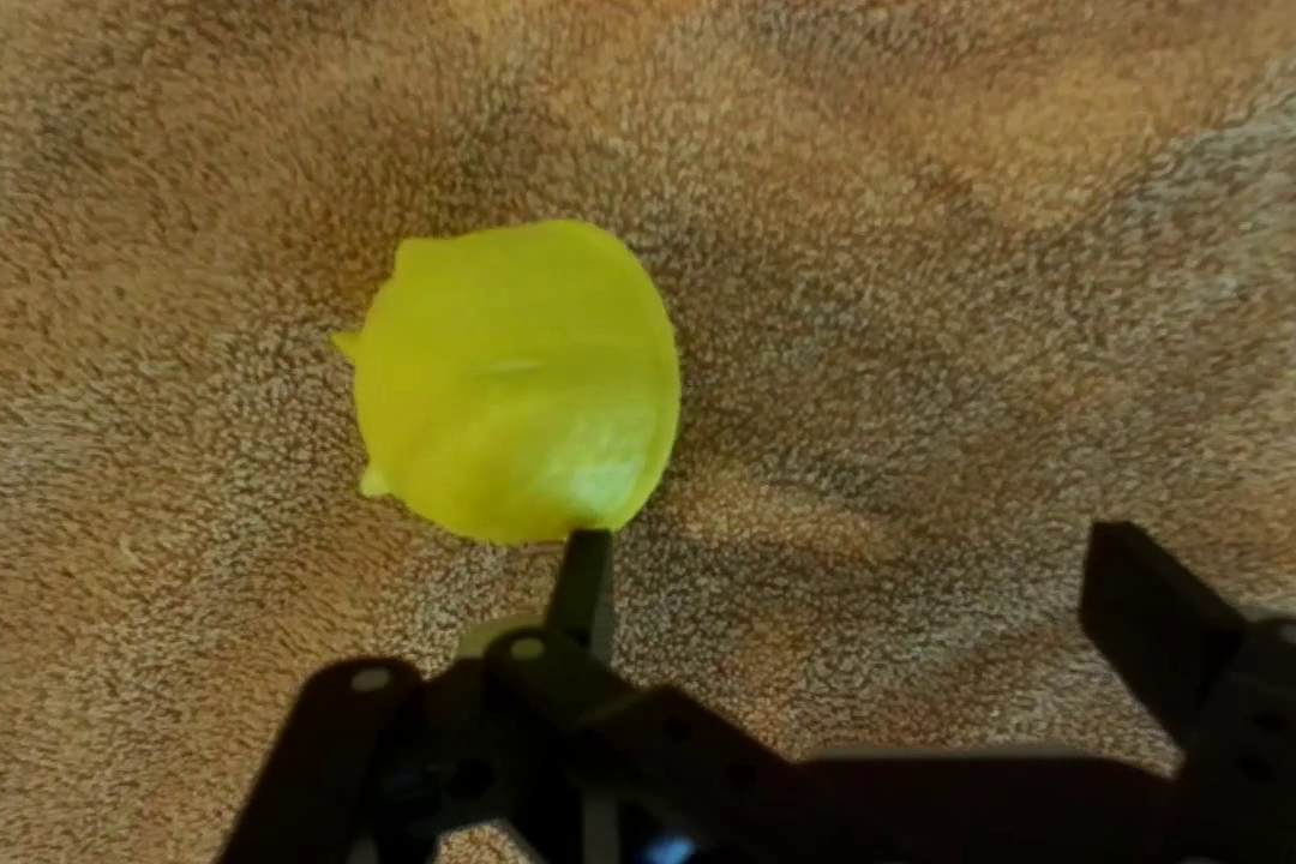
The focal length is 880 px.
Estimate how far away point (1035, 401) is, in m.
0.189
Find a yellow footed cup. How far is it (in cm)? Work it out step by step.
Location: (508, 352)
Edges: (491, 230), (530, 540)
Apparent span = √((530 − 491)² + (540 − 230)²) = 312 px
Real span ≈ 5.5 cm
Distance from the camera = focal length × real span ÷ apparent span = 880 × 5.5 ÷ 312 = 15.5 cm
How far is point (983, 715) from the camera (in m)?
0.214
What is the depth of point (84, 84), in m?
0.165
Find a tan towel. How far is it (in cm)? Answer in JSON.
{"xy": [1036, 232], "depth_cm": 17.5}
